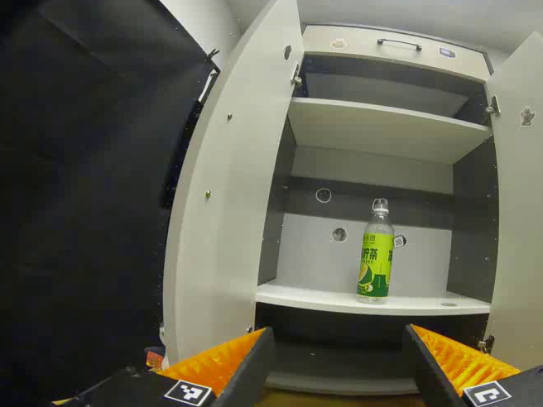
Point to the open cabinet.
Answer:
(384, 127)

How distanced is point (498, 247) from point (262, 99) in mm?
508

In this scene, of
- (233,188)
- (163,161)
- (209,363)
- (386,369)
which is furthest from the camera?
(163,161)

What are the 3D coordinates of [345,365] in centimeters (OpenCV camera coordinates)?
(13.7, 40.4, 46.4)

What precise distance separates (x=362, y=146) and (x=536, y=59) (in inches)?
20.26

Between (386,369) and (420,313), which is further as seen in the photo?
(386,369)

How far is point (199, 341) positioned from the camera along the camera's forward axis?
0.217 metres

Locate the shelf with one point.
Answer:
[326, 298]

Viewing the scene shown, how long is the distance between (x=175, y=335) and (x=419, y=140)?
0.653 metres

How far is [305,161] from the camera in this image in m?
0.728

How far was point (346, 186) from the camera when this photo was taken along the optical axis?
692 millimetres

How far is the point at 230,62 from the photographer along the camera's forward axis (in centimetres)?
25.4

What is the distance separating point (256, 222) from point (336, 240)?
1.152 ft

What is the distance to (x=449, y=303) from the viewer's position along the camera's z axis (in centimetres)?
39.3

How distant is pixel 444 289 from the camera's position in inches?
23.24

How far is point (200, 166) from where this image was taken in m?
0.228

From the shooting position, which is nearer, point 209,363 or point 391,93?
point 209,363

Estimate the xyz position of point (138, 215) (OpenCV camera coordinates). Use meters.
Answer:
(-0.496, 0.043, 0.890)

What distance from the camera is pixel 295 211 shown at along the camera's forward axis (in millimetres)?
715
